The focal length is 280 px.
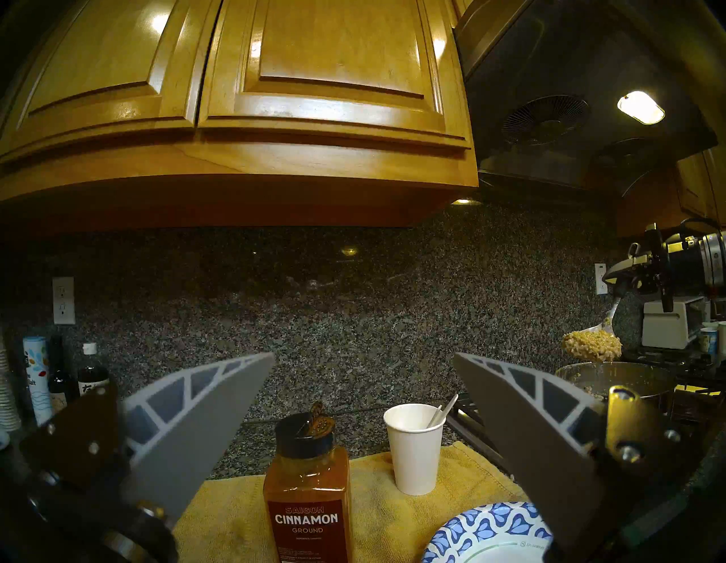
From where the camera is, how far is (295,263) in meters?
0.64

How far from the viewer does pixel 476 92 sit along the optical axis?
1.598ft

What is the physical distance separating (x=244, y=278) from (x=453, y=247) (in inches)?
21.36

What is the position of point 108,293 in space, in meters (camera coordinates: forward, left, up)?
(0.538, 0.576, -0.026)

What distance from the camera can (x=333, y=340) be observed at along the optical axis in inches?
25.78

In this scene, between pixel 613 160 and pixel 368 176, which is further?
pixel 613 160

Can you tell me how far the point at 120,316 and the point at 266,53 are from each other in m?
0.61

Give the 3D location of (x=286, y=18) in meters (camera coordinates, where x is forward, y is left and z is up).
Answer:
(0.360, 0.120, 0.416)

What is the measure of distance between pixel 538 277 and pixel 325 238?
2.175 ft

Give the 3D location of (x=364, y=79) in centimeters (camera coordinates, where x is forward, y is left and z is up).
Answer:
(38.7, -0.4, 30.9)

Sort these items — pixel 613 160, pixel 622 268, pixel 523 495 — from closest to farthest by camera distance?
pixel 523 495
pixel 622 268
pixel 613 160

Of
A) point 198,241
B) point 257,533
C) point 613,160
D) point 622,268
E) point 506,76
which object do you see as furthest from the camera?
point 613,160

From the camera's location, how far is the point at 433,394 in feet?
2.33

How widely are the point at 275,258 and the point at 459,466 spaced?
1.799 ft

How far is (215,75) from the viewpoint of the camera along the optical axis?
0.33 meters

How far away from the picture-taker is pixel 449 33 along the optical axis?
43.8 centimetres

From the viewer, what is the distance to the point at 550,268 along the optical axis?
0.83m

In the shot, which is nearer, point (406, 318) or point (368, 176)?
point (368, 176)

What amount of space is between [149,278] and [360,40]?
0.63 meters

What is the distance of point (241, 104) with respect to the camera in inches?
13.51

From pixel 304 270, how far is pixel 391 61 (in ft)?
1.47

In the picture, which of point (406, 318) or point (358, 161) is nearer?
point (358, 161)

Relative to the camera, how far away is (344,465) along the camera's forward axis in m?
0.25
